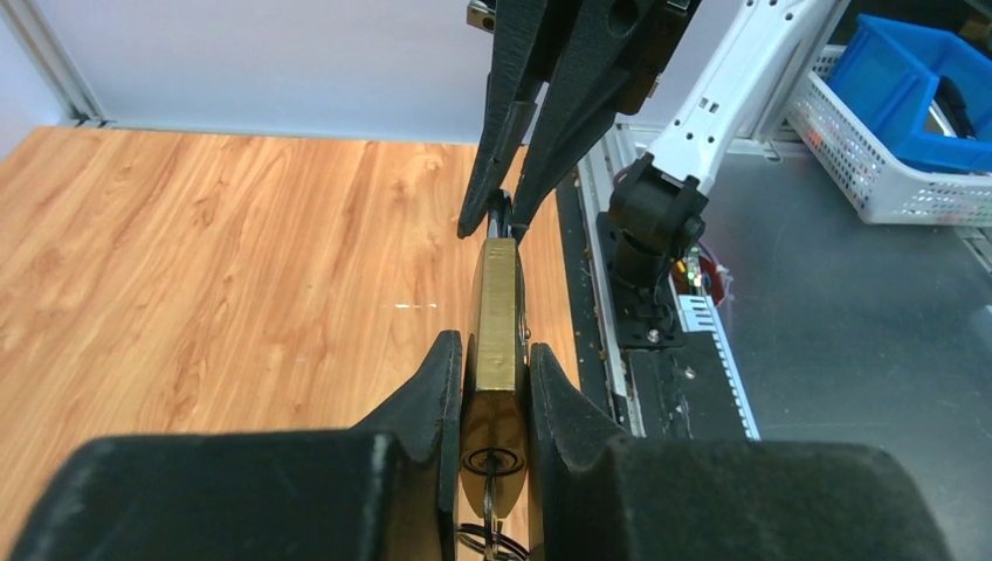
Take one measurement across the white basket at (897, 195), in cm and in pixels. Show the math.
Real span ≈ 27.8 cm
Opposite edges: (798, 87), (957, 225)
Span in pixels = sqrt((957 - 798)^2 + (225 - 87)^2) = 211 px
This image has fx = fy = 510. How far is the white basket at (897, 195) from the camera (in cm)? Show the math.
Distance from the camera = focal length * real span / span in pixels = 510 * 27.8 / 211 = 67.2 cm
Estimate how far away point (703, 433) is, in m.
0.46
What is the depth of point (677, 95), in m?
0.74
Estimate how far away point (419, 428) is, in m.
0.08
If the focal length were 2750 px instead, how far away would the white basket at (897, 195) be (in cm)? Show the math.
Distance from the camera = focal length * real span / span in pixels = 2750 * 27.8 / 211 = 362.3 cm
